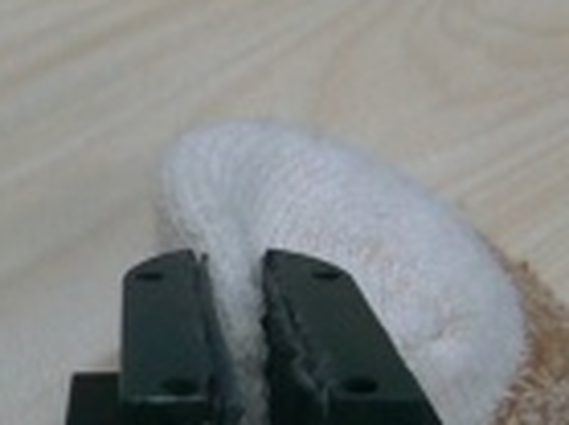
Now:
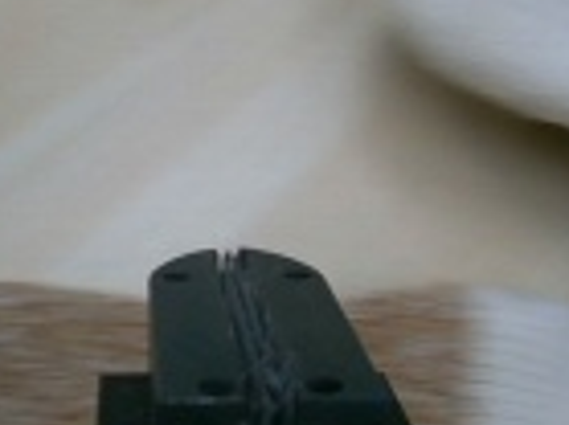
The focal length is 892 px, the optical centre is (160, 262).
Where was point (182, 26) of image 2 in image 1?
[485, 131]
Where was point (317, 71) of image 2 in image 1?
out of view
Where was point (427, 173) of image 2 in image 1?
out of view
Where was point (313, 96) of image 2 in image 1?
out of view
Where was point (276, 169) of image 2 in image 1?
out of view
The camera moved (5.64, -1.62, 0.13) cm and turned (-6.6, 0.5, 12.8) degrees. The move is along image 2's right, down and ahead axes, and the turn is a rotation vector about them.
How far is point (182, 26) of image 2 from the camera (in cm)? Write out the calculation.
In image 1: (485, 131)
Lens distortion: small
Without the rotation = (485, 131) rotated by (6.6, -0.5, -12.8) degrees = (436, -45)
Disparity in x = 436 − 182 = 254 px
Pixels from centre = 436 − 160 = 276 px
Depth = (focal length × move right − pixels from centre × move ahead) ÷ disparity = (892 × 5.64 − 276 × 0.13) ÷ 254 = (5030.88 − 35.88) ÷ 254 = 4995 ÷ 254 = 19.7 cm
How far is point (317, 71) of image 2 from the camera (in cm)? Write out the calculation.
In image 1: out of view, so can't triangulate
Depth by eye ≈ 19.2 cm
